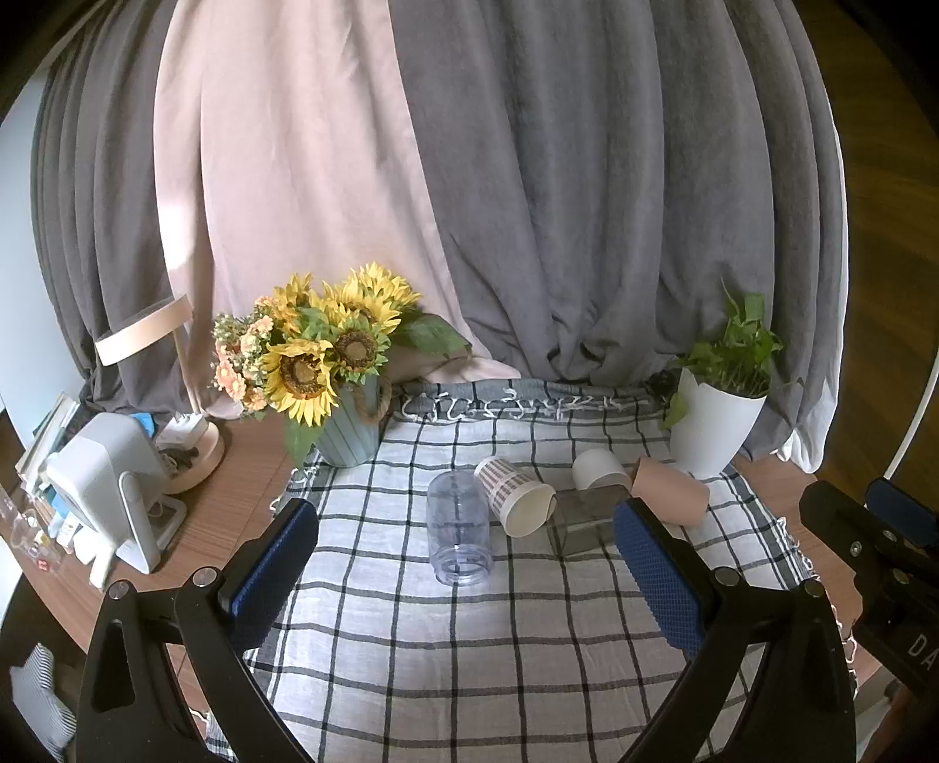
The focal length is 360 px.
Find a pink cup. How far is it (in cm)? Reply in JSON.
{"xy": [672, 490], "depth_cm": 37.2}
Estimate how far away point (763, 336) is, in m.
0.317
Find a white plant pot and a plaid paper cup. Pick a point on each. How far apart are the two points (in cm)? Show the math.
White plant pot: pixel (713, 428), depth ≈ 40.4 cm
Plaid paper cup: pixel (516, 496), depth ≈ 37.8 cm
Difference in the image plane ≈ 28.9 cm
Depth difference = 40.4 - 37.8 = 2.6 cm
Total distance = √(difference in the image plane² + depth difference²) = √(28.9² + 2.6²) = 29.0 cm
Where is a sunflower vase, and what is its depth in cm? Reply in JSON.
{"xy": [345, 428], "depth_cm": 46.2}
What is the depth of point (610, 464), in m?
0.409
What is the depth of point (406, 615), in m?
0.318
